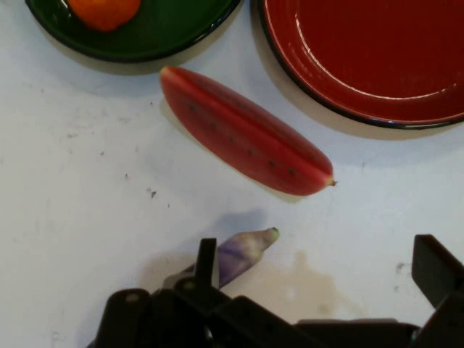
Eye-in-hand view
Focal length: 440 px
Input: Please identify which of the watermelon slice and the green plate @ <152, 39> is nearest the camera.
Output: watermelon slice
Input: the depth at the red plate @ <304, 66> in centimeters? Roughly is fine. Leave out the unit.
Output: 37
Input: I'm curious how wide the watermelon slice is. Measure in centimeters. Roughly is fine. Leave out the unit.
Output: 6
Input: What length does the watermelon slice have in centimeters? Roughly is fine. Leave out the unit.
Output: 15
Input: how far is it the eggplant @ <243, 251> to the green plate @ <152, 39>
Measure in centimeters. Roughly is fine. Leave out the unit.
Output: 21
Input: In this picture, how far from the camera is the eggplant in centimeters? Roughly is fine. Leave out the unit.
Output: 35
